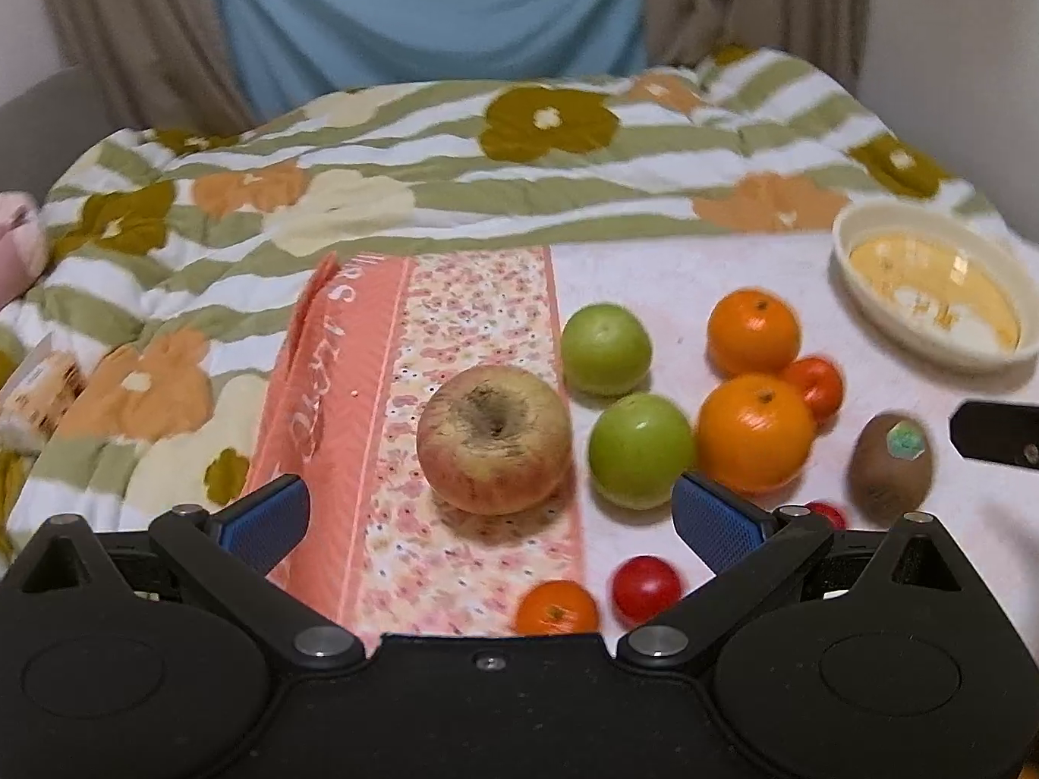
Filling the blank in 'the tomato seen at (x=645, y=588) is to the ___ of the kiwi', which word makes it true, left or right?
left
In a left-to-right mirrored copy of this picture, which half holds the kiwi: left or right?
left
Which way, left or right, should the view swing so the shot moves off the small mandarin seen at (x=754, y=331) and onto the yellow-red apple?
left
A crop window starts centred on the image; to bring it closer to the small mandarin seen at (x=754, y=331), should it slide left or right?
right
